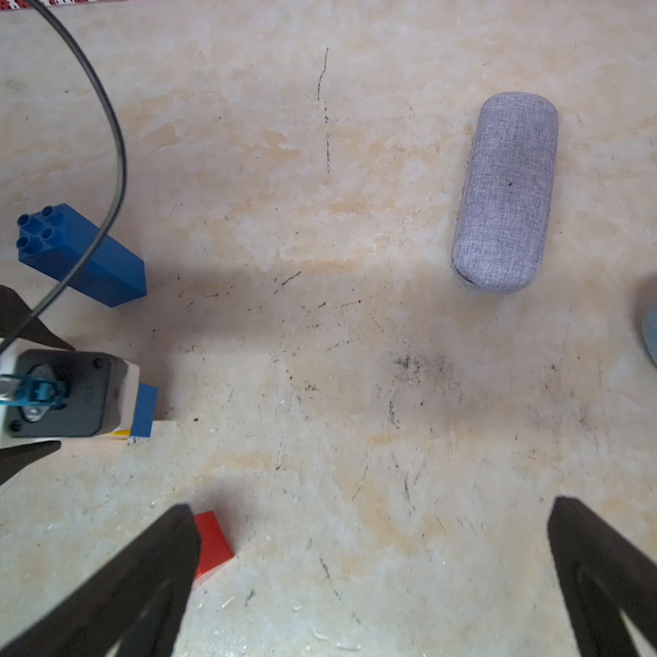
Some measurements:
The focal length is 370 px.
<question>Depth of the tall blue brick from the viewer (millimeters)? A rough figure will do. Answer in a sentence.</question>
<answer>The tall blue brick sits 240mm from the camera.</answer>
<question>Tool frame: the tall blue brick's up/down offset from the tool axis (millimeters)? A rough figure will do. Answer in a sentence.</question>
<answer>On the wrist cam picture, the tall blue brick is away from where the fingers aim, vertically, by 29mm up.</answer>
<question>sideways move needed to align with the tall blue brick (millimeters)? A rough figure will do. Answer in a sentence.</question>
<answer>Lining my fingers up with the tall blue brick takes a sideways move of 206mm to the left.</answer>
